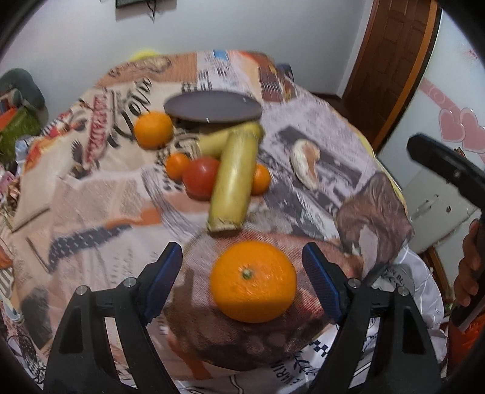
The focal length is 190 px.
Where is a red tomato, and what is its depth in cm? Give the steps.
Position in the image: (199, 175)
Edges: (194, 198), (203, 157)
Size in the image = √((203 − 194)² + (198 − 157)²) = 42 px
True size ≈ 4.7 cm
Depth = focal length × true size / size in the image = 190 × 4.7 / 42 = 21.3 cm
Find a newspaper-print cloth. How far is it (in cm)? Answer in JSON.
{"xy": [100, 209], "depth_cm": 17.8}
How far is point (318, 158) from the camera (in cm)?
29.3
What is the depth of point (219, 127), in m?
0.303
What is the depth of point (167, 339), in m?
0.111
